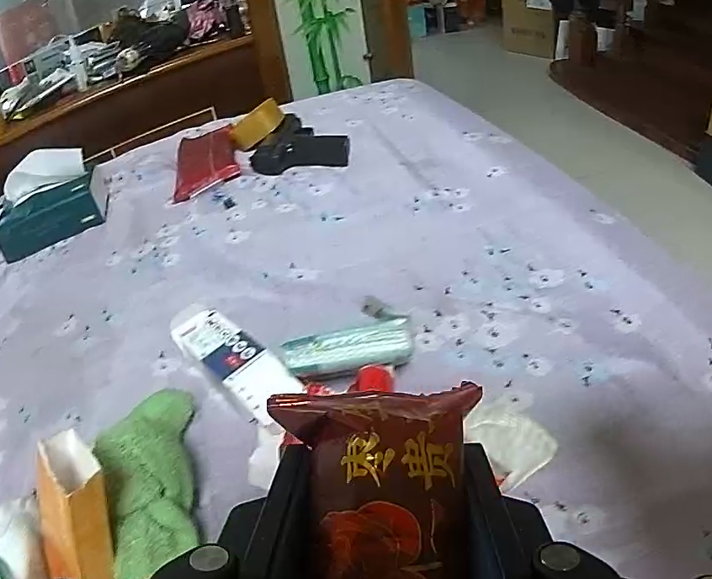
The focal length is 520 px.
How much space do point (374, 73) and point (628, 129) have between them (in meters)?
1.755

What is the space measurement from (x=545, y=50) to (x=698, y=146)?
1.588 m

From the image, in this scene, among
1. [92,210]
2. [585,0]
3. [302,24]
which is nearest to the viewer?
[92,210]

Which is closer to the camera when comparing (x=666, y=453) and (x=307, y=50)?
(x=666, y=453)

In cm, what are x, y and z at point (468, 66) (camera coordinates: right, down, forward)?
(72.0, -148.3, 314.2)

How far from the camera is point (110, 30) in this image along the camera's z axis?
84.5 centimetres

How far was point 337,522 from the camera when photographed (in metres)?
0.091

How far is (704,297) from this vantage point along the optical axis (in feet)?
1.069

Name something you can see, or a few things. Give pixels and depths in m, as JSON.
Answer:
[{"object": "green cloth", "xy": [153, 481], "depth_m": 0.240}, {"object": "pale green tube", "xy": [347, 351], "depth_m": 0.291}, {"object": "teal tissue box", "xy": [52, 203], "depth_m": 0.529}, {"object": "orange paper carton", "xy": [73, 515], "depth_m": 0.189}, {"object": "red pouch", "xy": [204, 167], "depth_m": 0.590}, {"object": "white-and-blue box", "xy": [229, 355], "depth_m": 0.315}]

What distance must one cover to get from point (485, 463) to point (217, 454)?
0.777 feet

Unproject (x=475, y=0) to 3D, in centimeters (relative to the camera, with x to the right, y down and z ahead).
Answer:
(99.7, -252.4, 391.1)

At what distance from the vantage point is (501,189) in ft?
1.565

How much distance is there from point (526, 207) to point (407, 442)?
0.392 meters

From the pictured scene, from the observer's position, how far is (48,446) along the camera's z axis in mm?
211

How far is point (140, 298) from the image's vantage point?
1.429 feet

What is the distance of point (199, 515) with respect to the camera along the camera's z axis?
0.269 m

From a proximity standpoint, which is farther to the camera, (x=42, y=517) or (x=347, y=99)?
(x=347, y=99)

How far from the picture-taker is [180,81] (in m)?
0.842
